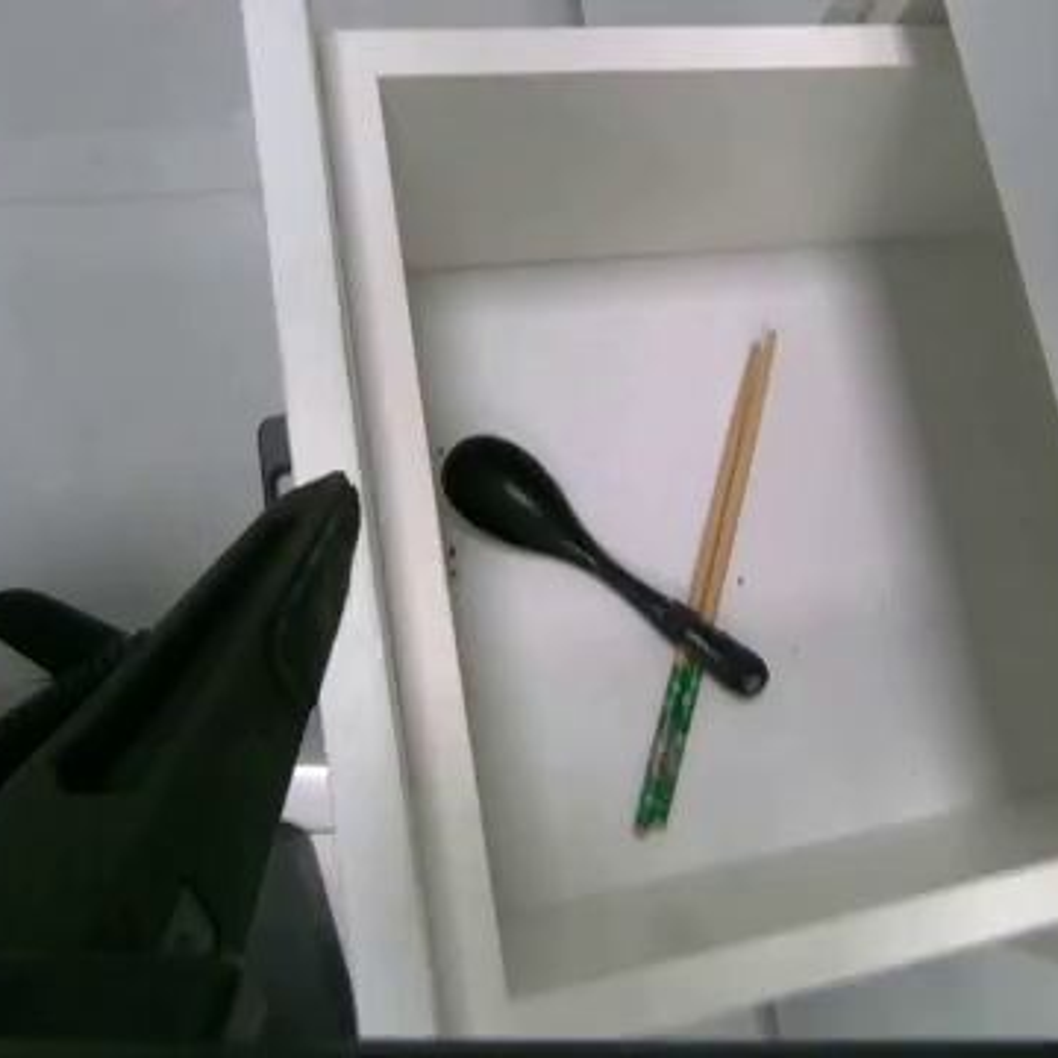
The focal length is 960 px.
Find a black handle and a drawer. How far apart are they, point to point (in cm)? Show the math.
Black handle: at (736, 665), depth ≈ 41.8 cm
Drawer: at (571, 204), depth ≈ 41.4 cm
Gap across the image ≈ 21.4 cm
Depth gap = 41.8 - 41.4 = 0.4 cm
Distance = sqrt(gap across the image^2 + depth gap^2) = sqrt(21.4^2 + 0.4^2) = 21.4 cm
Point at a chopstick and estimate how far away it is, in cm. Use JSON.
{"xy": [747, 407], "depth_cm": 45.8}
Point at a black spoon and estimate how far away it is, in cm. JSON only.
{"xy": [506, 498], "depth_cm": 42.2}
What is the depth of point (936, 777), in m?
0.44
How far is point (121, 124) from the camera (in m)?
0.83
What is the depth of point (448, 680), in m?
0.28
